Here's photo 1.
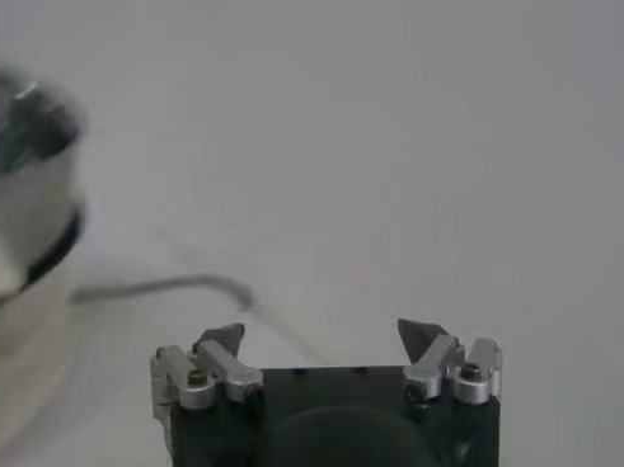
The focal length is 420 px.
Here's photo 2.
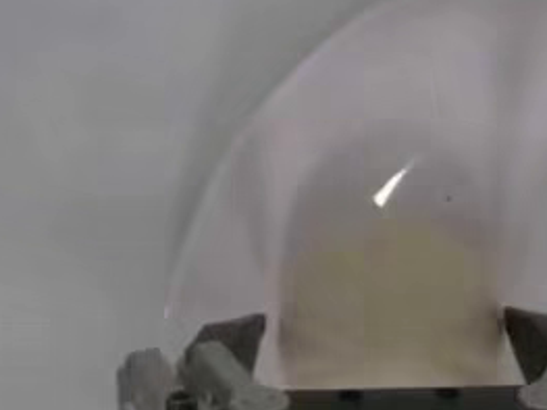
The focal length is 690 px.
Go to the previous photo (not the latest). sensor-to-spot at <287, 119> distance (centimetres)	43.1
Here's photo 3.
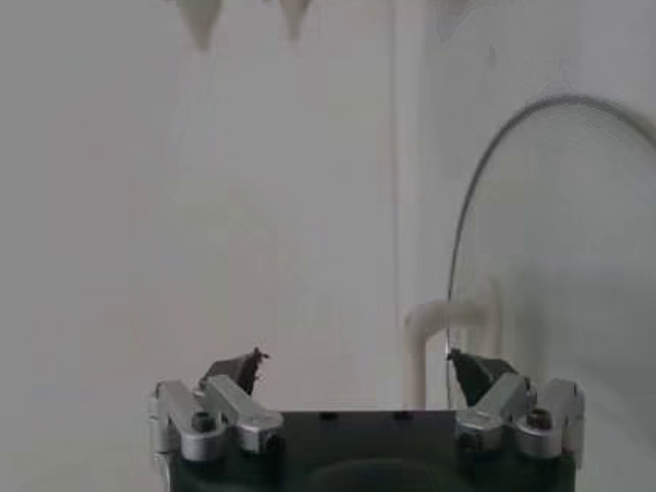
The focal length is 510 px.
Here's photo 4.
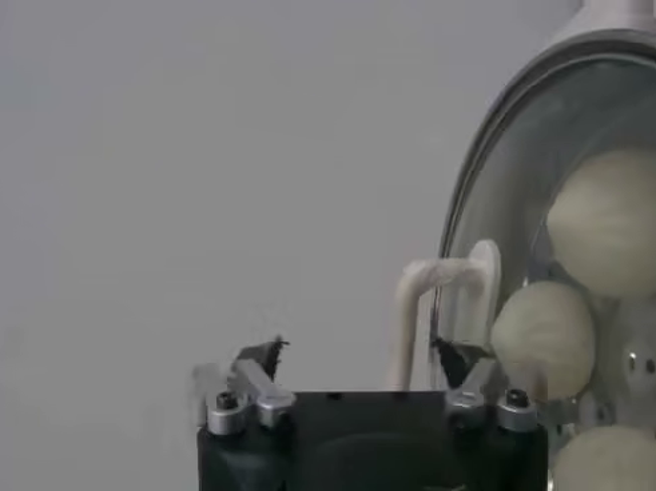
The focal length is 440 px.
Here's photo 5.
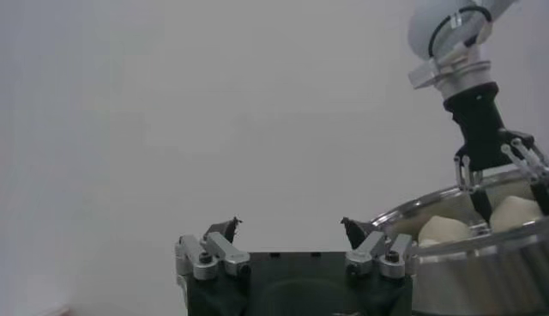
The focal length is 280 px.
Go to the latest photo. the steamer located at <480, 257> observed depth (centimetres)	25.1
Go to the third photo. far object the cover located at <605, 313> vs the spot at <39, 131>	spot at <39, 131>
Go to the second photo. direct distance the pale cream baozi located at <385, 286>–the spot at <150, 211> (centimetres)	9.6
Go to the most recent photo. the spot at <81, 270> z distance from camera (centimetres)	66.9
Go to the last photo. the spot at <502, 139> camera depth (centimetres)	35.9
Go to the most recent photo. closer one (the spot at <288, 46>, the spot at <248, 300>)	spot at <248, 300>
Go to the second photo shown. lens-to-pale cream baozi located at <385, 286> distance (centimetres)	25.0
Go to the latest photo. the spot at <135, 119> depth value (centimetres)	68.7
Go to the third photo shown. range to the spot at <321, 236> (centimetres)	61.4
